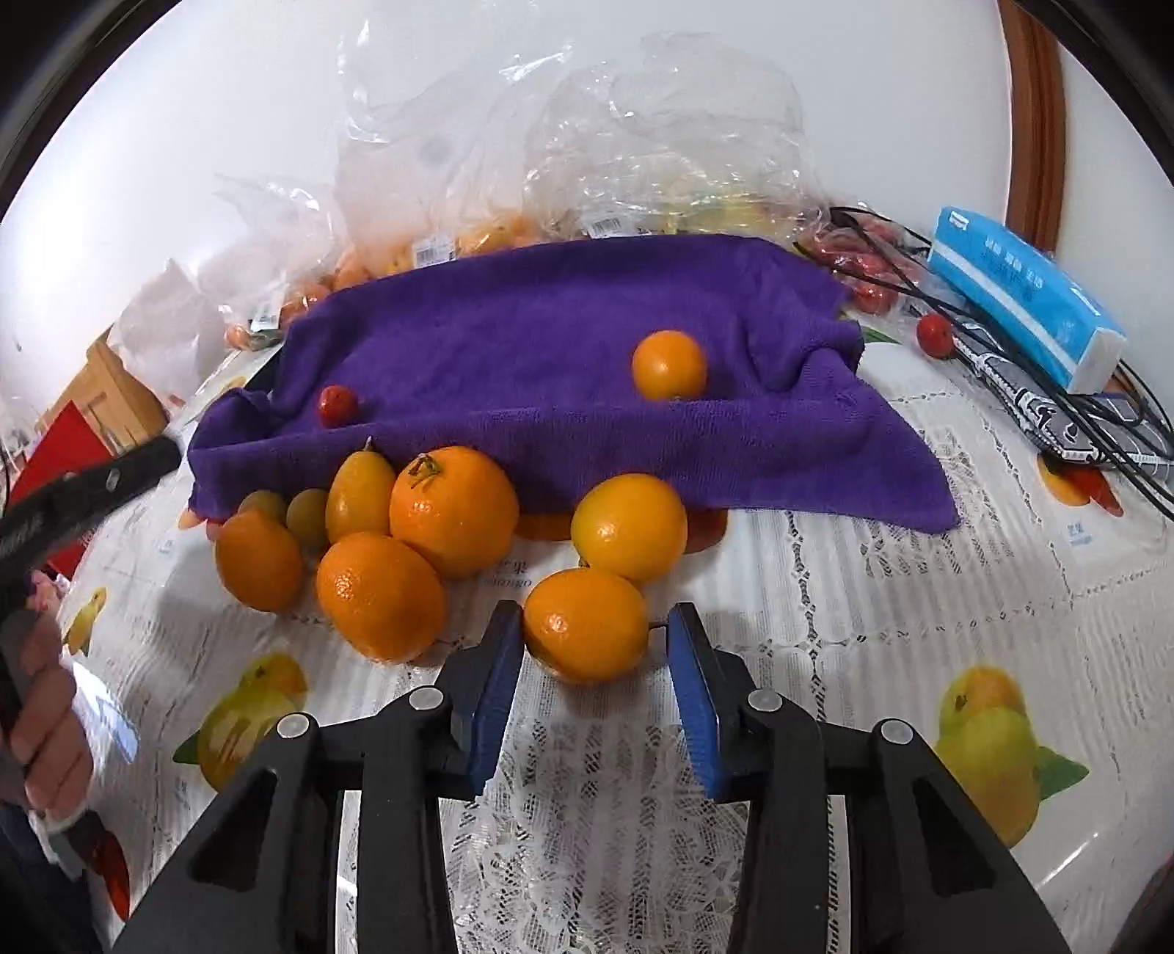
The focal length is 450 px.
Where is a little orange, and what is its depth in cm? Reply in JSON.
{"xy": [585, 621], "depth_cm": 10.6}
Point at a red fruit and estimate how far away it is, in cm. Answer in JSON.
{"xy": [935, 332], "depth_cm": 20.2}
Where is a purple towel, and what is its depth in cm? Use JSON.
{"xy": [507, 356], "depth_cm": 24.1}
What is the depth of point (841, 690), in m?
0.108
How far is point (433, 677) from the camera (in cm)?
12.7
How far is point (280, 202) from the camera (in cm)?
24.0
